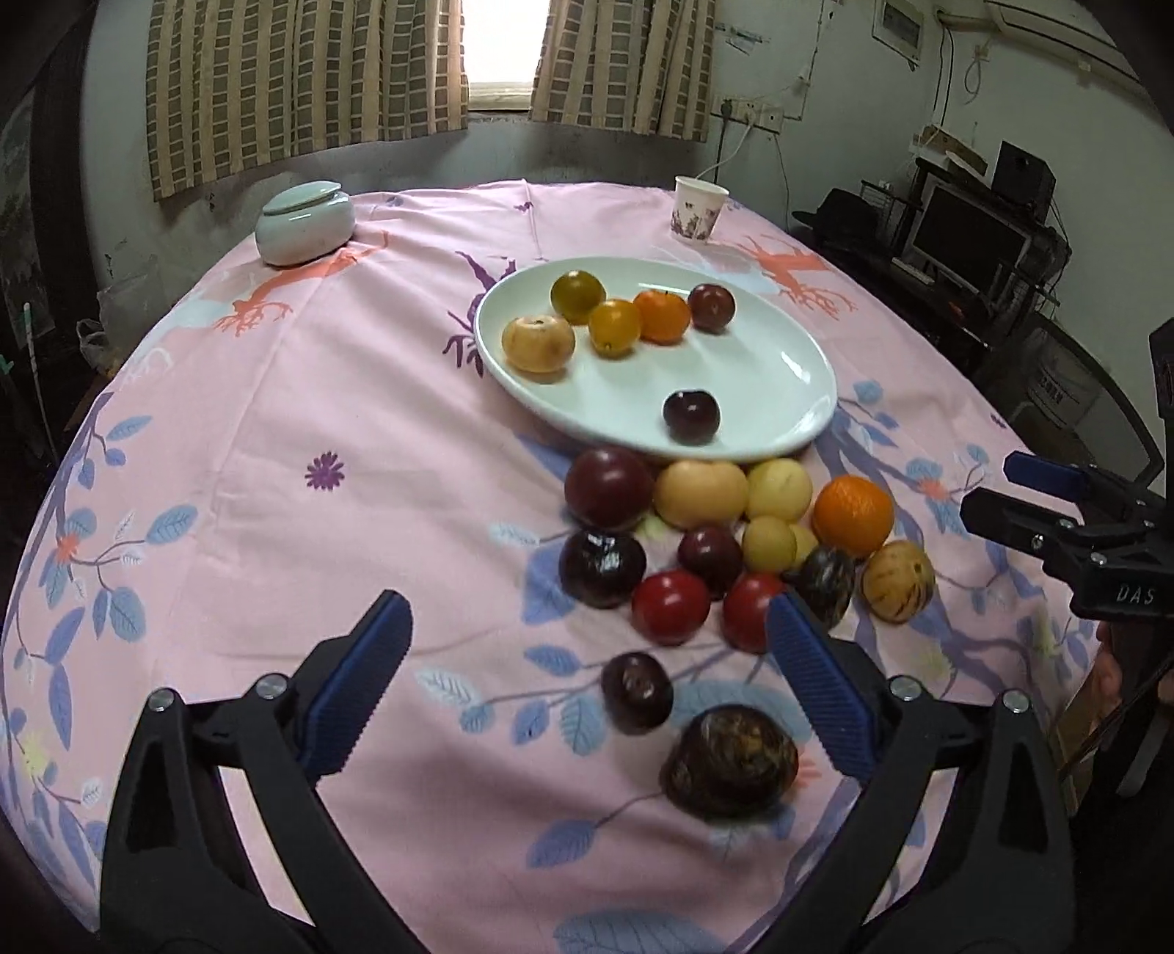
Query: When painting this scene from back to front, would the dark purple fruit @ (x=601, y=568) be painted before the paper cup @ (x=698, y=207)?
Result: no
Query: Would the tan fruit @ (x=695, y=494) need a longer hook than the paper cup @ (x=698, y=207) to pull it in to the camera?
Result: no
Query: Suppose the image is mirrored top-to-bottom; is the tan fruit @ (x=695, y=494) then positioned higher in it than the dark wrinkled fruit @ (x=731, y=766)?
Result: no
